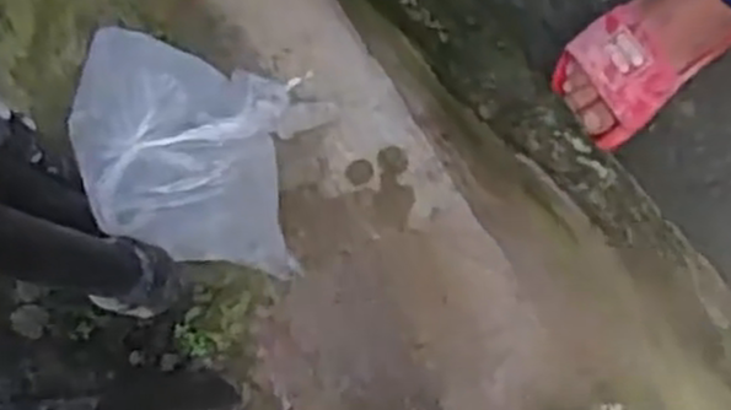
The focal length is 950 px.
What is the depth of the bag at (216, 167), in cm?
53.4
